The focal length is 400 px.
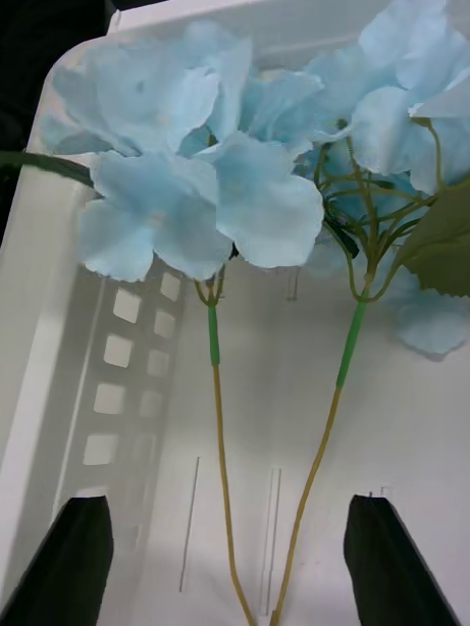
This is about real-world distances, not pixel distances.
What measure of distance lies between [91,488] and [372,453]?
0.155m

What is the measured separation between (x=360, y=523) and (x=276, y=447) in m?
0.131

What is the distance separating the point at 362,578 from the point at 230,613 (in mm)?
151

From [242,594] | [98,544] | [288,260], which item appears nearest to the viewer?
[98,544]

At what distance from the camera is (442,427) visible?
220 millimetres

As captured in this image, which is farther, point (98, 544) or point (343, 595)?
point (343, 595)

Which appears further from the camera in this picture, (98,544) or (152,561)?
(152,561)

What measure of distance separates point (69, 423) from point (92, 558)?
106 mm

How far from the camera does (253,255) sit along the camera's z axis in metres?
0.128

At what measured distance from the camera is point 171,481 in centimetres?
24.6

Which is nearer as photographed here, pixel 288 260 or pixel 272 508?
pixel 288 260

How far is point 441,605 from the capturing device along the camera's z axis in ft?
0.260

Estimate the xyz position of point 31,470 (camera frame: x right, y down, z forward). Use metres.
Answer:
(-0.091, 0.070, 0.176)

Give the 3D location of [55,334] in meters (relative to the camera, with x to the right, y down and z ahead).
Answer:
(-0.086, 0.011, 0.190)

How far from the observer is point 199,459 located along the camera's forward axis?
0.248 meters

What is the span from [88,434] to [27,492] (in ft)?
0.132

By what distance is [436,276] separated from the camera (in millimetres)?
215

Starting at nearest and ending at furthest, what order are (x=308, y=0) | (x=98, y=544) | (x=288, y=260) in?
(x=98, y=544), (x=288, y=260), (x=308, y=0)

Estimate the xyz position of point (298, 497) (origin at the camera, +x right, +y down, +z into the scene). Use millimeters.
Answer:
(36, 105, 228)

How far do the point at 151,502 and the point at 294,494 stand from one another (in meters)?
0.086

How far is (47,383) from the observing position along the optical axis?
0.185m

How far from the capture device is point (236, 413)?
0.824 ft

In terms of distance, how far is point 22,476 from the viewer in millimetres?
174
